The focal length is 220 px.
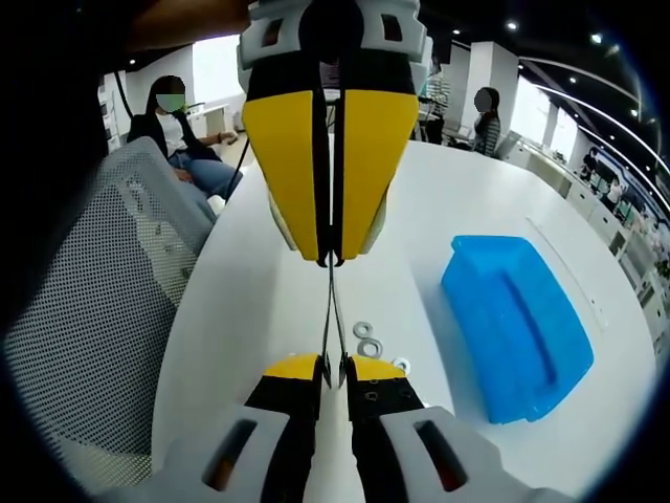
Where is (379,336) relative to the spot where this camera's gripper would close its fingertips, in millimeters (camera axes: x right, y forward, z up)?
(30, 39, -2)

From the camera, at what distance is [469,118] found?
2.878 m

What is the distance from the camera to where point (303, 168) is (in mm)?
52

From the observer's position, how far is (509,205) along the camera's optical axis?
14.35 inches

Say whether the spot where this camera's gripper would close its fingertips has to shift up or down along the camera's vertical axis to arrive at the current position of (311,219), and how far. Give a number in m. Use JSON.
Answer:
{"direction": "up", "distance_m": 0.071}

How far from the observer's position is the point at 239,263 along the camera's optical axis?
215 millimetres

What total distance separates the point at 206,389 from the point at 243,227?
19.3 cm

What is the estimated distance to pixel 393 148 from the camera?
50 mm

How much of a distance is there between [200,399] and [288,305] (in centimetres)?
11.1

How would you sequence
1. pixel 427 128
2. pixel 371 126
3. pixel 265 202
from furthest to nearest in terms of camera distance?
pixel 427 128 > pixel 265 202 > pixel 371 126

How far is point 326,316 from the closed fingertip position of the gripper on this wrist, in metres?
0.054

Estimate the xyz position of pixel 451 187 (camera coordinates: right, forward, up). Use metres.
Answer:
(0.233, 0.387, 0.139)

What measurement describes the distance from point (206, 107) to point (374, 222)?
4.944 meters

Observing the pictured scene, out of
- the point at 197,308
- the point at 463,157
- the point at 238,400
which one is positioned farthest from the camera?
the point at 463,157

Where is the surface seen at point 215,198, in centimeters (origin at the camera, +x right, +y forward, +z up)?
(-61.5, 97.5, 29.1)

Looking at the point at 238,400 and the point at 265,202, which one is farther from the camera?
the point at 265,202

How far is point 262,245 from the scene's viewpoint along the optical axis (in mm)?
236

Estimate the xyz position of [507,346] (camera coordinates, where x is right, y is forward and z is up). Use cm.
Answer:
(11.3, 10.4, -6.0)

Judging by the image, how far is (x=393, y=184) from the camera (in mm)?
365

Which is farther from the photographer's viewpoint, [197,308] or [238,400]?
[197,308]

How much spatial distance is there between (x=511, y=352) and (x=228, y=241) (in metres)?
0.289

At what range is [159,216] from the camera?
197 millimetres

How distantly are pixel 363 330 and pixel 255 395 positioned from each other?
0.385 feet

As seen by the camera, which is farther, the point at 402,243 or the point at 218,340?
the point at 402,243

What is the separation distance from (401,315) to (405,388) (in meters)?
0.112

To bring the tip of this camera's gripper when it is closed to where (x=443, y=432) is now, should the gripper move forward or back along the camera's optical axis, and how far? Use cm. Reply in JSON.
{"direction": "back", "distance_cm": 8.2}

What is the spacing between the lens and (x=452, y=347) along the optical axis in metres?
0.156
